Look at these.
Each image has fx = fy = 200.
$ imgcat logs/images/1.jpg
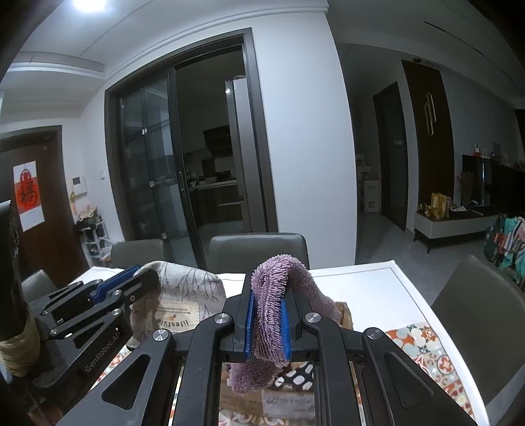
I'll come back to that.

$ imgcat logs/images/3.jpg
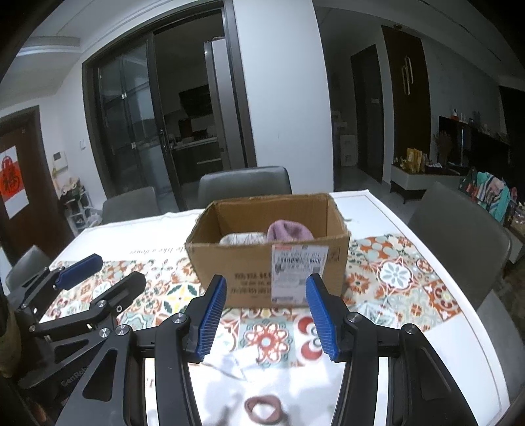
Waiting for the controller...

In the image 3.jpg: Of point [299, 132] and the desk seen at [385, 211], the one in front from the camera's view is the desk seen at [385, 211].
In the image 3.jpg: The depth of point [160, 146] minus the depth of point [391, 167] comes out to -2 feet.
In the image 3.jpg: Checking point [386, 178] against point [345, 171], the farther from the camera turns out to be point [345, 171].
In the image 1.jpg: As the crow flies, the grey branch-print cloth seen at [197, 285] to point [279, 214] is 4 feet.
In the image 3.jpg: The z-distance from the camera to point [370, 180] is 9 feet.
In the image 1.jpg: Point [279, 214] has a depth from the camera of 5 feet.
